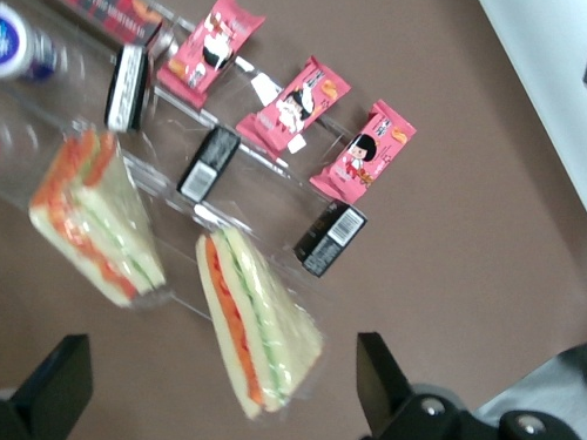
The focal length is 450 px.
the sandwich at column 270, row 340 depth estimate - 0.334 m.
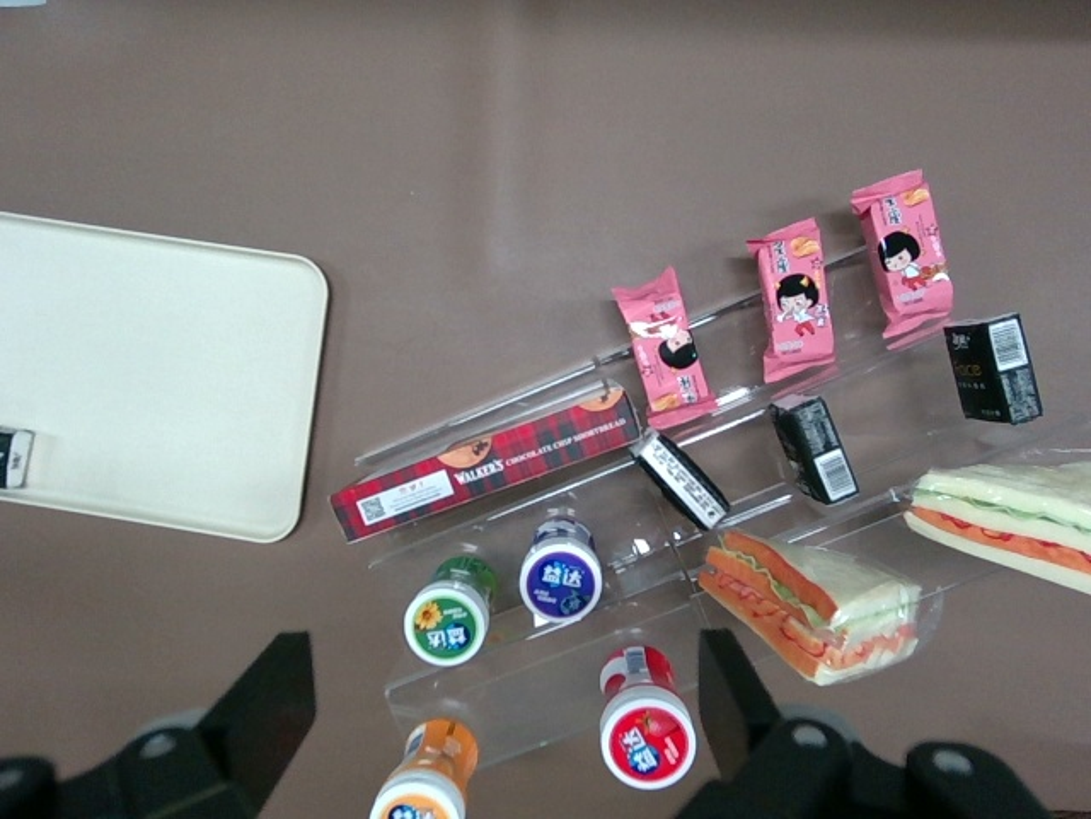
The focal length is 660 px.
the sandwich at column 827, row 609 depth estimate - 0.343 m.
